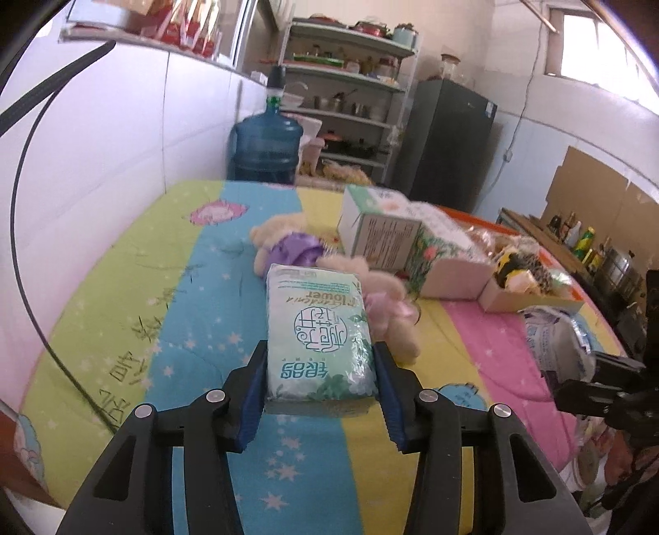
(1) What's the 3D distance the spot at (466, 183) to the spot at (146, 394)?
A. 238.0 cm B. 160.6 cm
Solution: A.
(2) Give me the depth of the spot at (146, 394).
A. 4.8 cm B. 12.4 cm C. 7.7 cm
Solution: B.
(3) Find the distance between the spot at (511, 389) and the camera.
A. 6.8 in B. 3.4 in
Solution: A.
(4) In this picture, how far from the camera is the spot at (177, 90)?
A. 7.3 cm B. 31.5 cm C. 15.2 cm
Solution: B.
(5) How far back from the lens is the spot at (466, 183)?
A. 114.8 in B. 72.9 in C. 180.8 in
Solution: B.
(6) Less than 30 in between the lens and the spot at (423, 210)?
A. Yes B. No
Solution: A.
